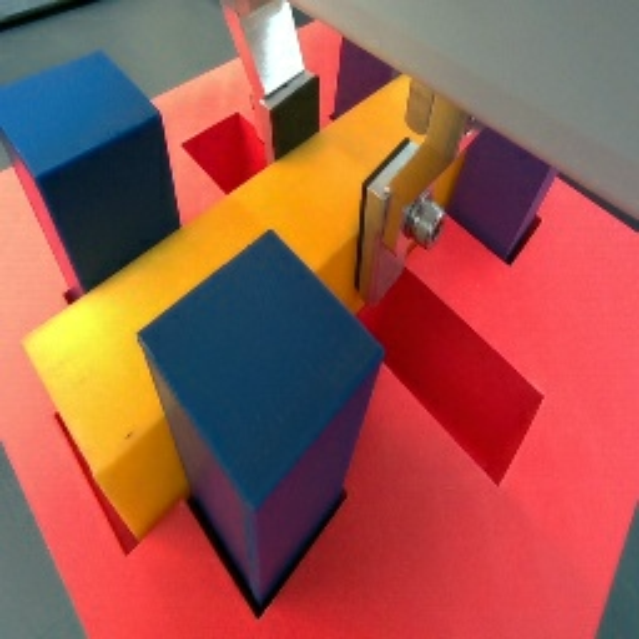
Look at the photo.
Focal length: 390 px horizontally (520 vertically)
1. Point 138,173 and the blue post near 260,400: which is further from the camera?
point 138,173
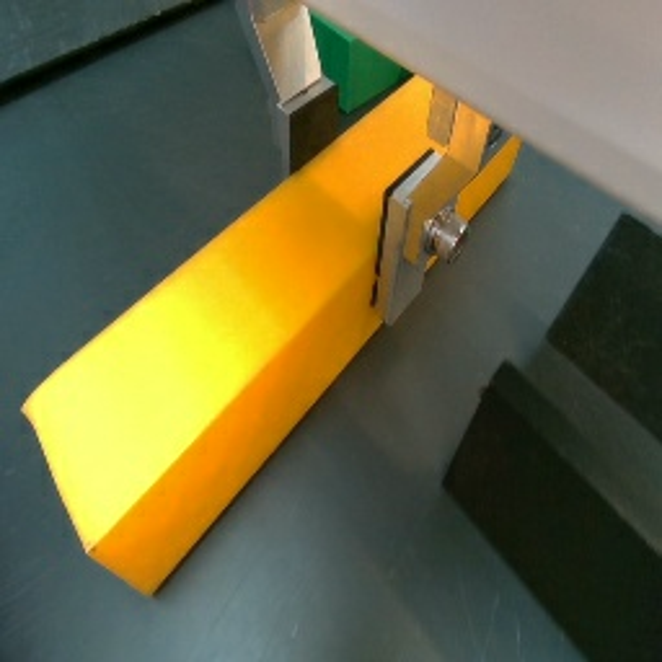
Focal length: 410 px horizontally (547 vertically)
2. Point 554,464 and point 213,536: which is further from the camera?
point 213,536
